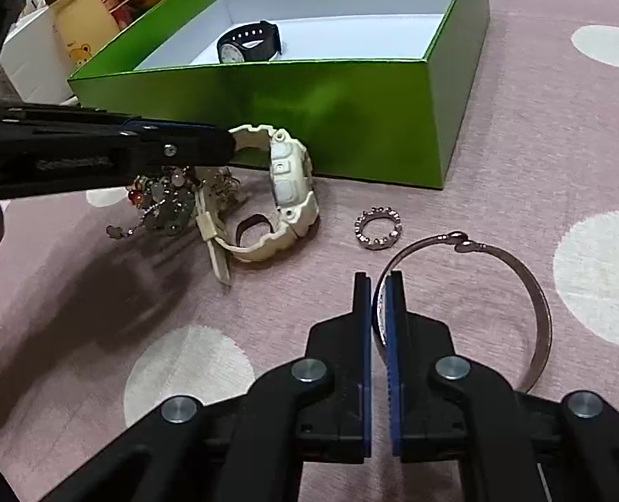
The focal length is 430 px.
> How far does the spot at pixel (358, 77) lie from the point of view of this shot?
about 165 millimetres
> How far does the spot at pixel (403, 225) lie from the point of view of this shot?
about 198 millimetres
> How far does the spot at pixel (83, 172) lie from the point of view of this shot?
about 128 millimetres
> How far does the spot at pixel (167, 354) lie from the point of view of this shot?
about 195 millimetres
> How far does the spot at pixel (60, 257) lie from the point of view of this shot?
about 267 millimetres
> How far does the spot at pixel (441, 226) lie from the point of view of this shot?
about 190 millimetres
